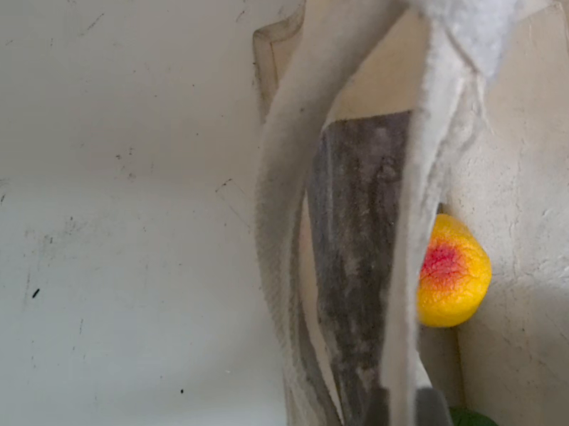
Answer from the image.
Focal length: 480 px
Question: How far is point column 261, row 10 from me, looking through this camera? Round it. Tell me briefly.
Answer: About 0.35 metres from the camera.

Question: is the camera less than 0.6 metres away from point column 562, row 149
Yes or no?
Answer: Yes

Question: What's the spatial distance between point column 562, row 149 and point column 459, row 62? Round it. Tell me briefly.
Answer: Around 0.27 metres, point to point.

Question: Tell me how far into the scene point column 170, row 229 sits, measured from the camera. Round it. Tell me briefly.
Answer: I'd estimate 0.32 metres.

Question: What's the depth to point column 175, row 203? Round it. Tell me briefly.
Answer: Around 0.32 metres.

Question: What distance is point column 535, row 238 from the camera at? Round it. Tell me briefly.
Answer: It's 0.31 metres away.

